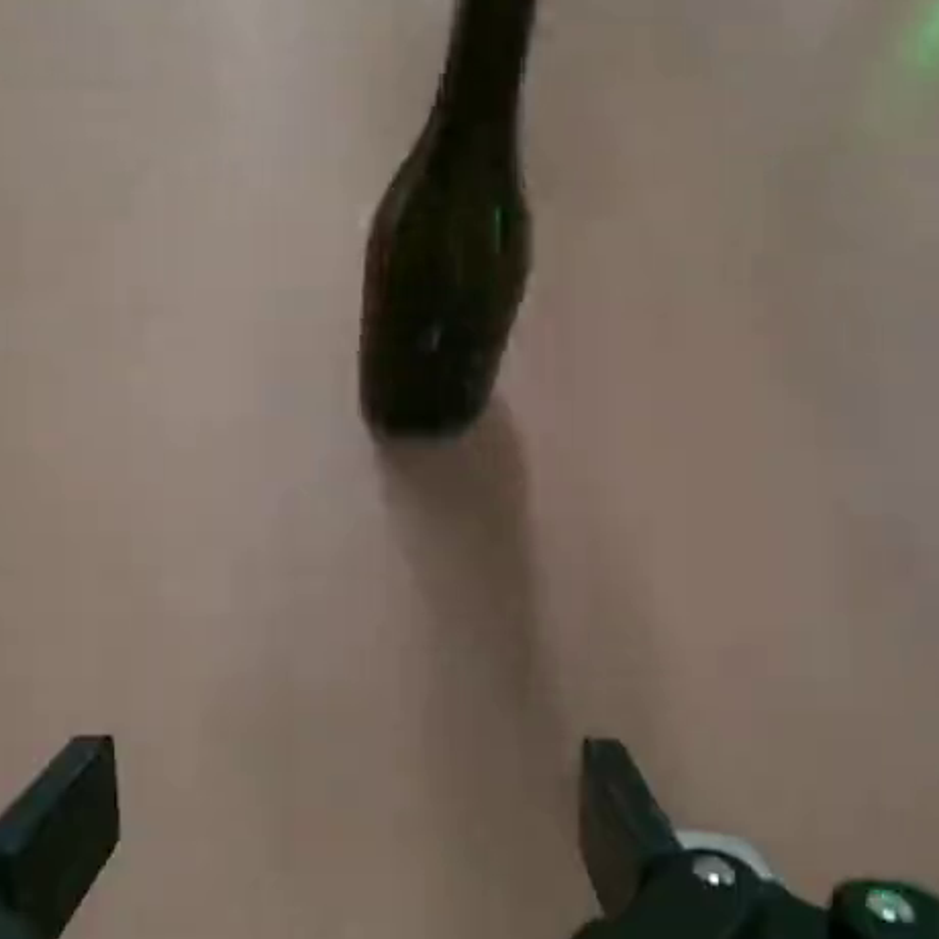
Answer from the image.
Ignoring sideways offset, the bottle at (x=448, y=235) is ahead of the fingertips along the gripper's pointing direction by 23.5 cm.
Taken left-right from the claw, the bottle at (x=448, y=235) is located 2.9 cm to the right.
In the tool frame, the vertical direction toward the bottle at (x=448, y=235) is up.
